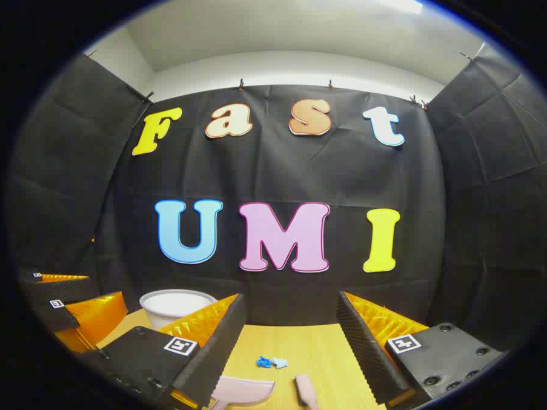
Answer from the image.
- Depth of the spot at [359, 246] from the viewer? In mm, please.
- Roughly 664 millimetres.
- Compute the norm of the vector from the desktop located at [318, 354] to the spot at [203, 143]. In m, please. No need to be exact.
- approx 1.00 metres
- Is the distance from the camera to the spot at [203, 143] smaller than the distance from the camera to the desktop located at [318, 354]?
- No
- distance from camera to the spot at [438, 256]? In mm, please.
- I'd say 633 millimetres.
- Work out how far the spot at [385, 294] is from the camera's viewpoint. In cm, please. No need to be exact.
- About 62 centimetres from the camera.
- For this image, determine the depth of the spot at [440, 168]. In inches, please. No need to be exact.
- It's about 28 inches away.
